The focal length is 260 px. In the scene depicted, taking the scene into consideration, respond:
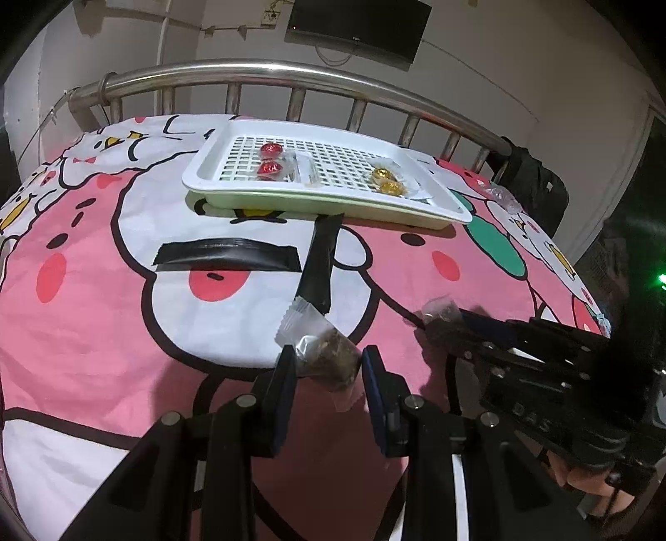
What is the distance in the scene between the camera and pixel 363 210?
239 millimetres

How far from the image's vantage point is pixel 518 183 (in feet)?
2.044

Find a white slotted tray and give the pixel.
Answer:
(208, 174)

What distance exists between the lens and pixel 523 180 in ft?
2.013

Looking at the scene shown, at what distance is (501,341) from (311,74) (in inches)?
21.27

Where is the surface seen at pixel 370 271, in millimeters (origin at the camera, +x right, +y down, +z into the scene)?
(34, -13, 208)

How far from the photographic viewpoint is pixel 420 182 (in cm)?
34.7

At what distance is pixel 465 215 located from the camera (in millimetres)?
265

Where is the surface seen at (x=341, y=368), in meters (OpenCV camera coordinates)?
(0.006, 0.038, 0.117)

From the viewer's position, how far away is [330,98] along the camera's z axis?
1.206m

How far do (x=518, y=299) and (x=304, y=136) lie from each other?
39.3 centimetres

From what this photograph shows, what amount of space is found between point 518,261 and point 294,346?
36.3 cm

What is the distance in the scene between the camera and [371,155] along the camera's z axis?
1.293 ft

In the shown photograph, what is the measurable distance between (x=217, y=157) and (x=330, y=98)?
135.4 cm

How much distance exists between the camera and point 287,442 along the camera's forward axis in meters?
0.110

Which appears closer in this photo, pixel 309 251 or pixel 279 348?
pixel 279 348

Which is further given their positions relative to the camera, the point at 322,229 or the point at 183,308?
the point at 322,229

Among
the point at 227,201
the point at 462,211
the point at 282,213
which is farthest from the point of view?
the point at 462,211

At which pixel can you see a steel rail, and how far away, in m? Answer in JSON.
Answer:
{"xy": [266, 70], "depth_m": 0.354}
